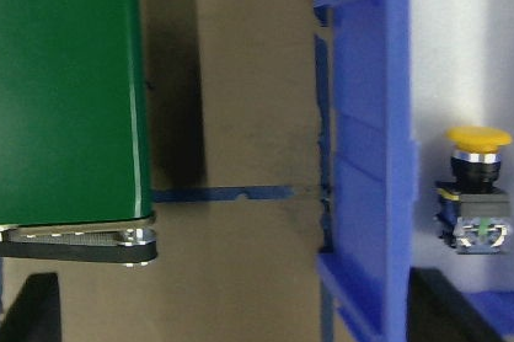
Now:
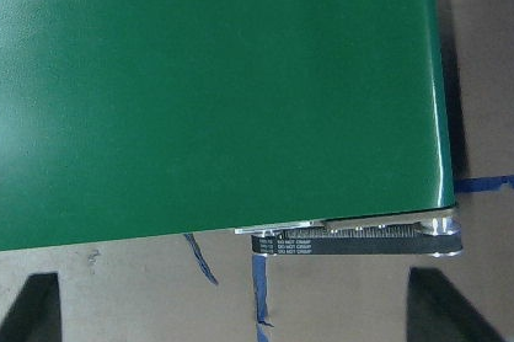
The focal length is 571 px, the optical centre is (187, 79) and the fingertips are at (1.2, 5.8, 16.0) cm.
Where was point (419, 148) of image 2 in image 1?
[114, 158]
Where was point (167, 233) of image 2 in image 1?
out of view
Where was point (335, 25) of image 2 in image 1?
[31, 32]
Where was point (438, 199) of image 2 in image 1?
[131, 210]
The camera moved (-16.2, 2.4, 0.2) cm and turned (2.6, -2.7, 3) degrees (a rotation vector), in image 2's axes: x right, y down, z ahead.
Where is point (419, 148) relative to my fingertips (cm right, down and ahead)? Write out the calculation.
Same point in image 1: (114, 158)
Lens distortion: small
Without the rotation = (114, 158) rotated by (-2.6, 2.7, -3) degrees = (146, 187)
Disparity in x = 146 - 419 = -273 px
Pixels from centre = 146 - 187 = -41 px
Depth = (focal length × move right - pixels from centre × move ahead) / disparity = (571 × (-16.2) - (-41) × 0.2) / (-273) = (-9250.2 - (-8.2)) / (-273) = -9242 / (-273) = 33.9 cm
Right of the camera = (x - centre x) × depth / focal length = (419 - 187) × 33.9 / 571 = 13.8 cm
Down from the camera = (y - centre y) × depth / focal length = (148 - 79) × 33.9 / 571 = 4.1 cm
From the fingertips = (right, down, depth) - fingertips = (13.8, 4.1, 33.9) - (1.2, 5.8, 16.0) = (12.6, -1.7, 17.9) cm
Between the fingers? no
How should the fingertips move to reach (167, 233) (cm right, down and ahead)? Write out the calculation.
Same point in image 1: out of view, so can't triangulate
Estimated depth ≈ 33.6 cm
Right of the camera = (x - centre x) × depth / focal length = (167 - 187) × 33.6 / 571 = -1.2 cm
Down from the camera = (y - centre y) × depth / focal length = (233 - 79) × 33.6 / 571 = 9.1 cm
From the fingertips = (right, down, depth) - fingertips = (-1.2, 9.1, 33.6) - (1.2, 5.8, 16.0) = (-2.4, 3.3, 17.6) cm
Between the fingers? no
